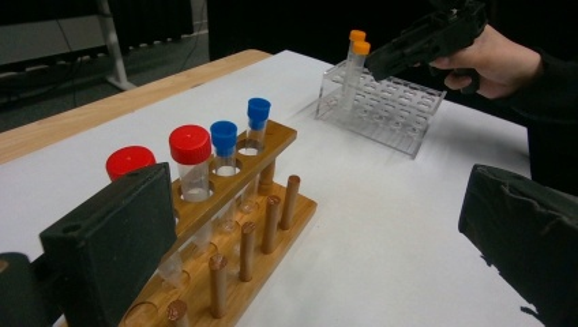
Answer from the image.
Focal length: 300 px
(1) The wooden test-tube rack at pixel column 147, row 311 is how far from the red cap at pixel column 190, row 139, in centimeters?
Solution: 12.4cm.
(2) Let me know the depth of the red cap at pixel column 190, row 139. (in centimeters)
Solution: 15.0cm.
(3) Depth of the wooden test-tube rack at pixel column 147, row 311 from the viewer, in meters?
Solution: 0.192m.
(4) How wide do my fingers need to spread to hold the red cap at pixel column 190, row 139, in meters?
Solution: 0.020m.
